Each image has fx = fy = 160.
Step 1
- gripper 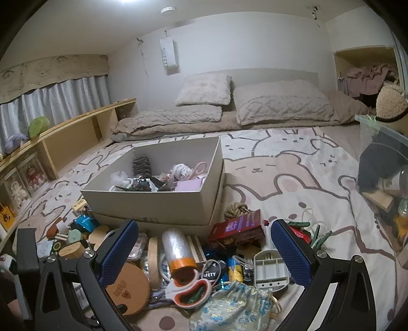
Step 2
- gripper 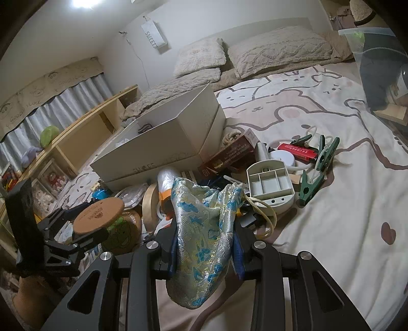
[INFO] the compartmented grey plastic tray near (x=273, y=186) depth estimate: 0.164 m
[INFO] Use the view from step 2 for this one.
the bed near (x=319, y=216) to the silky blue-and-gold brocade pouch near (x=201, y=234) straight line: 0.126 m
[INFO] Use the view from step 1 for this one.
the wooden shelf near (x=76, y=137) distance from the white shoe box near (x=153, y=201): 1.224 m
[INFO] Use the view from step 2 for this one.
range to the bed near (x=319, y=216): 0.130 m
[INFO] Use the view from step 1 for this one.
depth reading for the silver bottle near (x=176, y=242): 0.227 m
